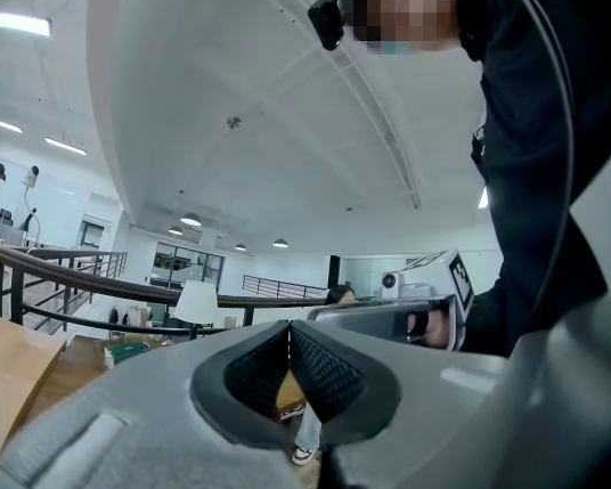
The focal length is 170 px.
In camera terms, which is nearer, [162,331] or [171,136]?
[162,331]

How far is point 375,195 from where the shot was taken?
4.342m

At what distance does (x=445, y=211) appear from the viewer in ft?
13.546

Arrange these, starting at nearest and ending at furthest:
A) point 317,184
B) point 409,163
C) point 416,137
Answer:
point 416,137
point 409,163
point 317,184

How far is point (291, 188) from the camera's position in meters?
4.357

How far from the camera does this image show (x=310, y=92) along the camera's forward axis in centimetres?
193.2

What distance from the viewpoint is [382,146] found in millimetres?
2742

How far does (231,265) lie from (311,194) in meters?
5.406

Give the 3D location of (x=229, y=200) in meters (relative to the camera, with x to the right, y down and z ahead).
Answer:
(-2.382, -1.406, 4.998)

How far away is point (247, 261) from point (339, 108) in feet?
23.137

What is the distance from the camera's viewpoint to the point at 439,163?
2755mm

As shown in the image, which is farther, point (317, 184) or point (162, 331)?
point (317, 184)

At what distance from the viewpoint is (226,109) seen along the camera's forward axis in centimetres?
215.0

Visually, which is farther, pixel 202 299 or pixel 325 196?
pixel 325 196

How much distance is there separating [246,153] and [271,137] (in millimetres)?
712

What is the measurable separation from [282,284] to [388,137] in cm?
626.4

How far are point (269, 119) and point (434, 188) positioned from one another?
395.3 centimetres

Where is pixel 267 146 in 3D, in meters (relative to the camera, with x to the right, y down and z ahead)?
(-0.716, -1.904, 2.982)

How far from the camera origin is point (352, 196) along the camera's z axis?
4.535 meters

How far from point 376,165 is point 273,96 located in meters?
2.385

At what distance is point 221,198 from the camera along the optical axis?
16.205ft

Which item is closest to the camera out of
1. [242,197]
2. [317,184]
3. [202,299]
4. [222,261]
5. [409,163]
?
[202,299]

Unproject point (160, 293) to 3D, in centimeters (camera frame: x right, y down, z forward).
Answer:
(-76.0, 27.0, 71.3)
